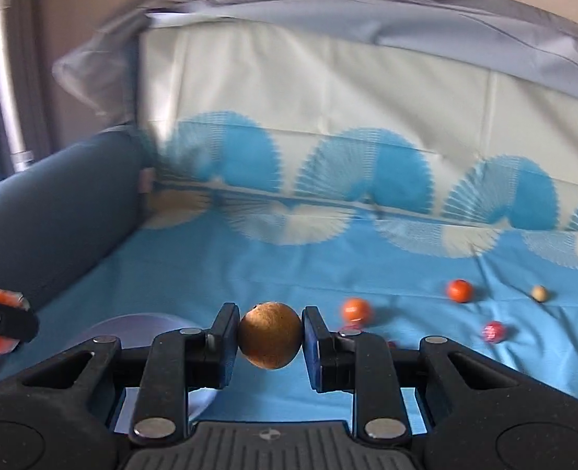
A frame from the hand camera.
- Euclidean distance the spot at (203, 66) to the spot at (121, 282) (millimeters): 450
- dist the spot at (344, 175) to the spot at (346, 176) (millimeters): 5
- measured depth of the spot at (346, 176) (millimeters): 741
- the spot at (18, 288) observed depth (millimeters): 444
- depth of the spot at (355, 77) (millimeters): 684
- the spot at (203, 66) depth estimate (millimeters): 724
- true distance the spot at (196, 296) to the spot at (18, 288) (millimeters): 265
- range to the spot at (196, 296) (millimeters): 562
